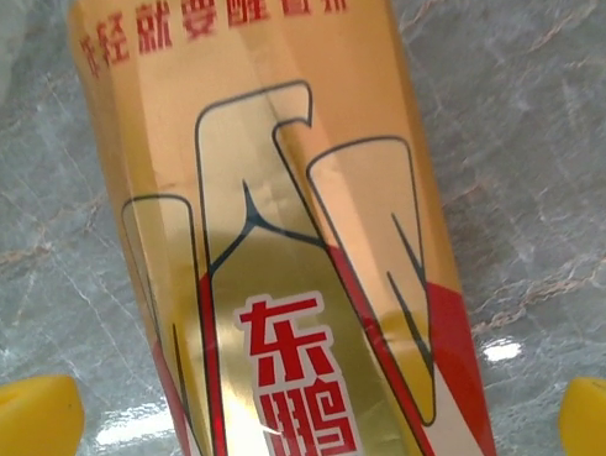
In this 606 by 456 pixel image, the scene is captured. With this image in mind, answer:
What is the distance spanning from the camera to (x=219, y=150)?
75 millimetres

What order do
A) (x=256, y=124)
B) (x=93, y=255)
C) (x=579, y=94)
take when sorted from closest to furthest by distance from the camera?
(x=256, y=124) < (x=579, y=94) < (x=93, y=255)

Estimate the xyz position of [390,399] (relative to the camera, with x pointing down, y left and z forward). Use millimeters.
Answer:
(29, -15, 81)

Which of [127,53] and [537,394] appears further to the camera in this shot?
[537,394]

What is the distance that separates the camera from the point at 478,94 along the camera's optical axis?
13.0 centimetres

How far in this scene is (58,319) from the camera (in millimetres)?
154

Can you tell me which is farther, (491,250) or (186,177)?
(491,250)

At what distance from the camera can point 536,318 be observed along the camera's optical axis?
14.0cm

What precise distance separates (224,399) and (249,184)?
38 mm

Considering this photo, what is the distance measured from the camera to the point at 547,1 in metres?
0.12

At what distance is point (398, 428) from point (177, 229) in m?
0.05

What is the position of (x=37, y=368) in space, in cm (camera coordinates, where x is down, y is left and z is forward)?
(4.5, 8.5, 15.8)

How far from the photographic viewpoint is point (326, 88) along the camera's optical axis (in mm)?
75

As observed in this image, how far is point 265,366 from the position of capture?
0.08 meters

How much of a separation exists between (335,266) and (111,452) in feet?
0.42

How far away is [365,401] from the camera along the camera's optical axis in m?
0.08

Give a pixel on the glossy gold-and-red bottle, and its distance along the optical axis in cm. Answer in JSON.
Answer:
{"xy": [290, 246], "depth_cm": 7.7}

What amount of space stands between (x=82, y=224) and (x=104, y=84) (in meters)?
0.08
